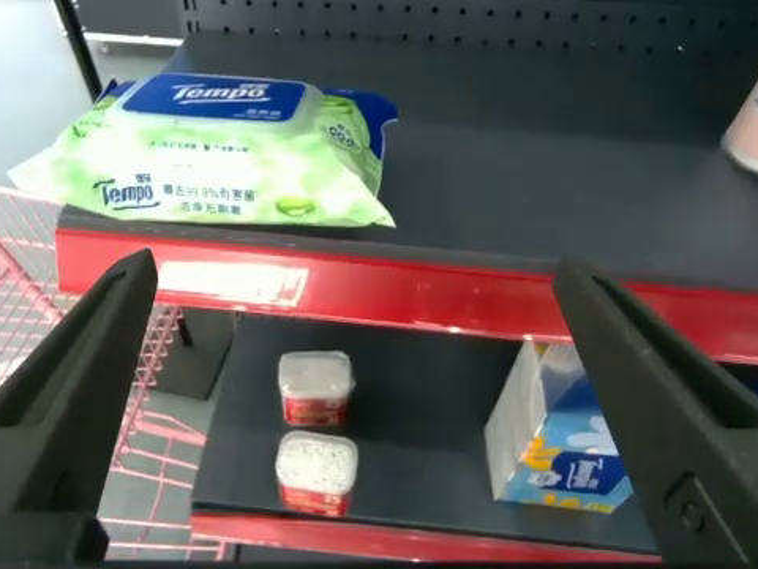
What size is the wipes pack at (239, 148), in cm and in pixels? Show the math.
Physical size: about 19.0 cm
Endpoints: (53, 143), (382, 153)
Size in pixels = sqrt((382 - 53)^2 + (153 - 143)^2) = 329 px
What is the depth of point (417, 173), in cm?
36.6
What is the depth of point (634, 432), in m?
0.096
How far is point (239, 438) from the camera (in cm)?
66.2
